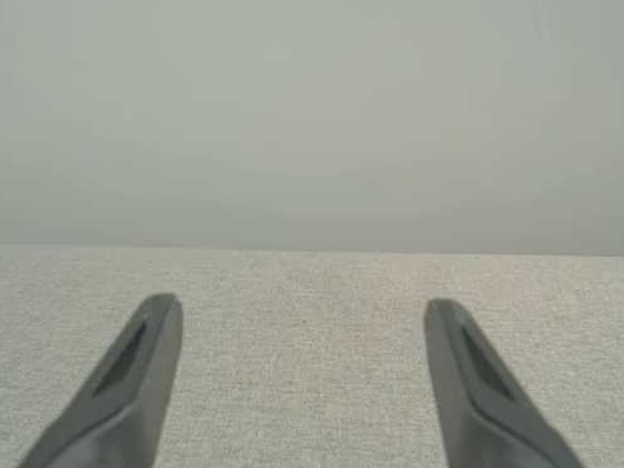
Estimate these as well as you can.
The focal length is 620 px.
In this image, the depth of point <351, 227> is roughly 26.9 in.
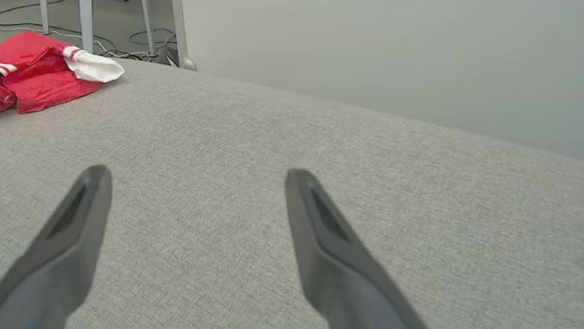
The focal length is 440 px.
In this image, the depth of point <99, 125> is roughly 15.3 in.
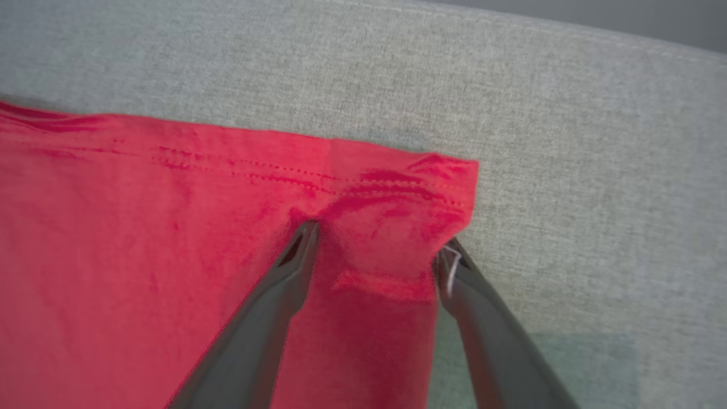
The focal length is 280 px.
In this image, the depth of point <599, 108> is roughly 3.9 in.
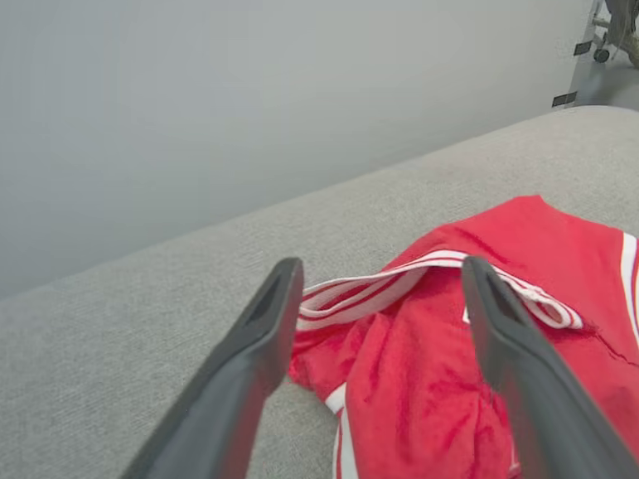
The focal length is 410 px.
In this image, the depth of point <507, 172> is roughly 15.6 in.
